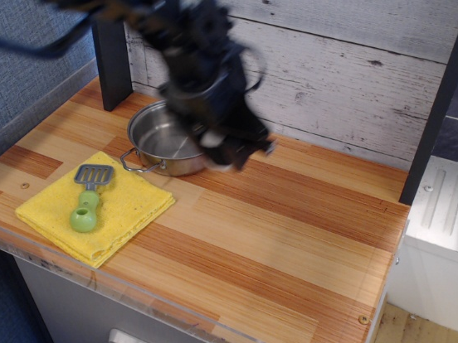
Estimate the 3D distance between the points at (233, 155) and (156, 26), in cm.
15.0
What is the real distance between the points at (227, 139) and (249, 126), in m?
0.02
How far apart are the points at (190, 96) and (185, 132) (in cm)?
7.8
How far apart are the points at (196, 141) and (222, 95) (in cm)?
6.7
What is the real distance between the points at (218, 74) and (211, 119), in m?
0.04
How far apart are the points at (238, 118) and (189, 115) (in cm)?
4.9
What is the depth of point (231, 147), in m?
0.39
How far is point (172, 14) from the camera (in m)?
0.26
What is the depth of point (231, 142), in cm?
38.4
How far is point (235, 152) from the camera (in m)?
0.39
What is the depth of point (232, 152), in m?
0.40
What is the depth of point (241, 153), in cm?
39.6
